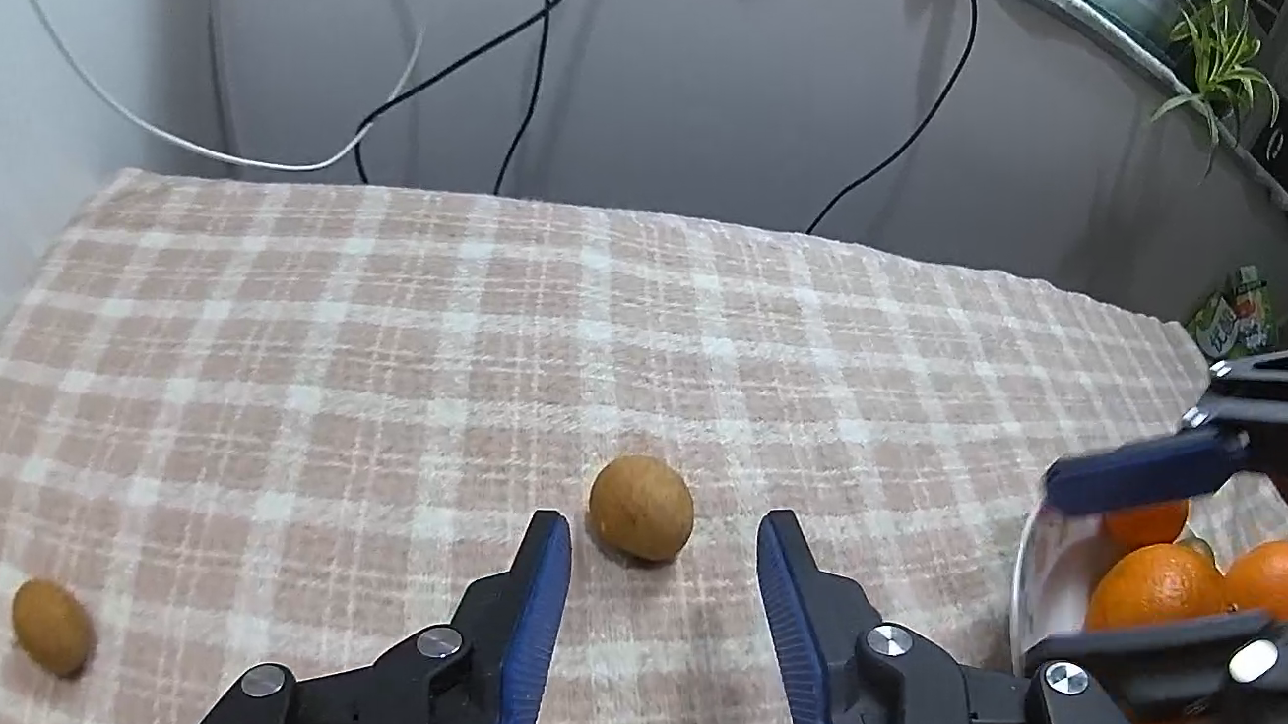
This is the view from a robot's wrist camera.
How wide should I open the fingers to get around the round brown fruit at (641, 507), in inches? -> 1.2 in
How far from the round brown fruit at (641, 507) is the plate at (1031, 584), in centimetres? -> 13.3 cm
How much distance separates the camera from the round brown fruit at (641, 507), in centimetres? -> 15.6 cm
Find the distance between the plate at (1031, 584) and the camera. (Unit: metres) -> 0.166 m
